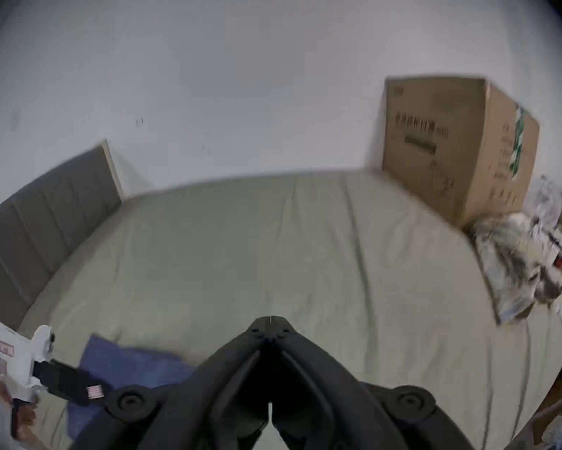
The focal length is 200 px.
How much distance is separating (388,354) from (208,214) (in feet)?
2.114

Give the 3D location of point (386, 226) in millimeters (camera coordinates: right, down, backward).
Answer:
(311, 0, -549)

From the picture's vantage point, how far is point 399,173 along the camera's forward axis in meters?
0.857

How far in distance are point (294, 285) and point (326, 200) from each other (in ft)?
1.300

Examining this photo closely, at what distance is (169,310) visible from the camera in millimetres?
341

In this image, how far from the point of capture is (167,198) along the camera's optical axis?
2.831ft

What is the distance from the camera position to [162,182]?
97.4 centimetres

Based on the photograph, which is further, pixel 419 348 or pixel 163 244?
pixel 163 244

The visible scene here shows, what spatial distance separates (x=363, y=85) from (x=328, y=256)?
2.876 ft

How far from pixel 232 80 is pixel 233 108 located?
134 mm

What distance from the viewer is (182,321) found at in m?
0.322

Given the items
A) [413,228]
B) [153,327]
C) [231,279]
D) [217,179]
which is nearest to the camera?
[153,327]

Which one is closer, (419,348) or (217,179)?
(419,348)

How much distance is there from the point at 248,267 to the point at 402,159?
846 mm

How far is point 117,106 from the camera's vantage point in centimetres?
70.9

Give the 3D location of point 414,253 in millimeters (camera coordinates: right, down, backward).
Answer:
(339, 69, -443)

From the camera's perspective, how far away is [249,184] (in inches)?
35.07

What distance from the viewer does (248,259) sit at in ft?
1.535

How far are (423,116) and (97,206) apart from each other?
1510 mm

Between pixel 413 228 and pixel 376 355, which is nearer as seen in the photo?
pixel 376 355

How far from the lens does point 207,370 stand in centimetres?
5.9

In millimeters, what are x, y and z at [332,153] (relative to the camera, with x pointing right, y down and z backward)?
(265, -366, -983)

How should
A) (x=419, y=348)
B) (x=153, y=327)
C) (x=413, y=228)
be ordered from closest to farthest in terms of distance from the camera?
(x=419, y=348) < (x=153, y=327) < (x=413, y=228)
